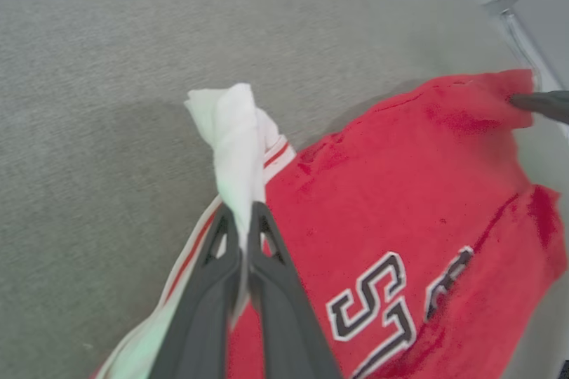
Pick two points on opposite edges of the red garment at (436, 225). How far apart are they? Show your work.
Real size ≈ 23.1 cm
Edges: (383, 101), (500, 374)
Size in pixels = √((500 - 383)² + (374 - 101)²) = 297 px
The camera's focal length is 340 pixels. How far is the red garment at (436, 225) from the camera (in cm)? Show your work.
Distance from the camera = focal length × real size / size in pixels = 340 × 23.1 / 297 = 26.4 cm
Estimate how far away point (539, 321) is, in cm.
30.5
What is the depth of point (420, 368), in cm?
22.2
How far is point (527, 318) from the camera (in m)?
0.289
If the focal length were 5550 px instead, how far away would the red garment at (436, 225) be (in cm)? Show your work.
Distance from the camera = focal length × real size / size in pixels = 5550 × 23.1 / 297 = 431.7 cm
